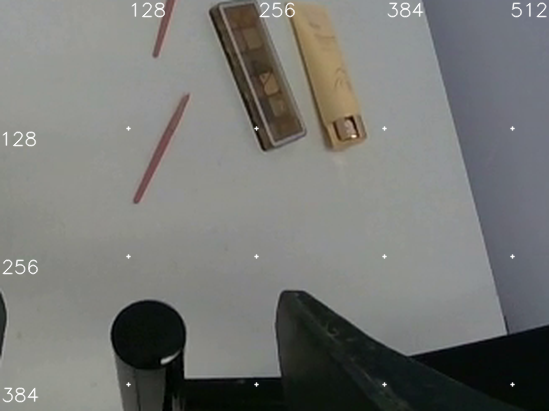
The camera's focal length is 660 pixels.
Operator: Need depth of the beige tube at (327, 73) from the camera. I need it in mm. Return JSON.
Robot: {"answer_mm": 609}
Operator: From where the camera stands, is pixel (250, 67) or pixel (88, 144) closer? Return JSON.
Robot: {"answer": "pixel (88, 144)"}
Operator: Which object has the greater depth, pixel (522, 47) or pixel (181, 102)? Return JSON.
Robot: {"answer": "pixel (522, 47)"}
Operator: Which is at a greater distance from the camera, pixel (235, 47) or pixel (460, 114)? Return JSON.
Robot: {"answer": "pixel (460, 114)"}
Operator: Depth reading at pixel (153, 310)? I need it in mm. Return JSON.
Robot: {"answer_mm": 111}
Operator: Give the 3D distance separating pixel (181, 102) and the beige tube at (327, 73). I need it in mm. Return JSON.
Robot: {"answer_mm": 164}
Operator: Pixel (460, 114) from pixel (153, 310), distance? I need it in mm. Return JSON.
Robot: {"answer_mm": 810}
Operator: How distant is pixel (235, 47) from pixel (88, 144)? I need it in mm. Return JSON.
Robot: {"answer_mm": 172}
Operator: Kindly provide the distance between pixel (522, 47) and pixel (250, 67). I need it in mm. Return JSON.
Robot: {"answer_mm": 407}
